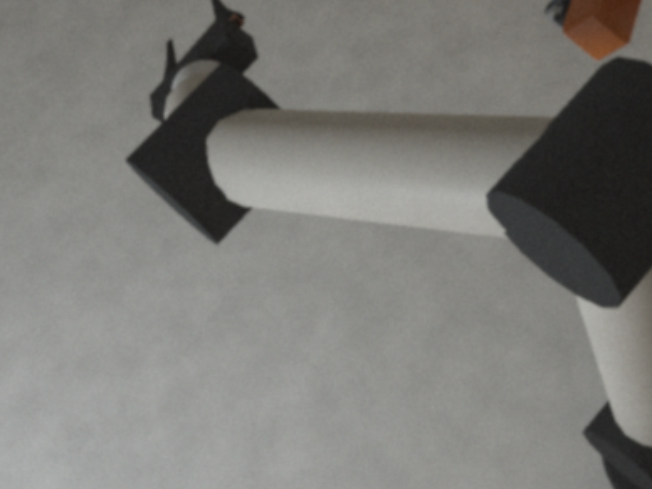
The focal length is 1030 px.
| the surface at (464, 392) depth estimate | 1.15 meters |
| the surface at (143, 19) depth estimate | 1.62 meters |
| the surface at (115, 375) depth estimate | 1.33 meters |
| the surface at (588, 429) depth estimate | 0.93 meters |
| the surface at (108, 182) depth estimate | 1.48 meters |
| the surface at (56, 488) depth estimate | 1.28 meters |
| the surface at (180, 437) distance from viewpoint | 1.25 meters |
